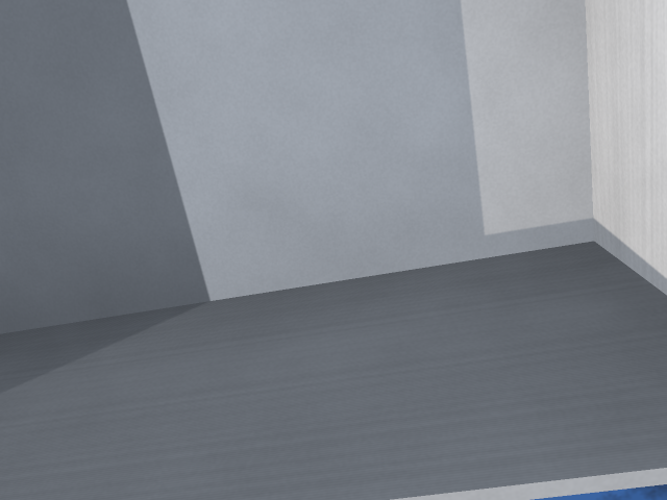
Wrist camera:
The estimated depth of the surface at (639, 496) from the camera is 173 mm.
The z-distance from the camera to the surface at (489, 434) is 81 mm.
The depth of the surface at (121, 42) is 133 mm.
The surface at (560, 109) lies at roughly 134 mm from the camera.
The distance from the surface at (156, 31) to the surface at (489, 434) is 115 mm.
The real-world distance between the surface at (93, 0) and the surface at (318, 32) is approximately 54 mm.
The camera is separated from the surface at (156, 31) by 132 mm.
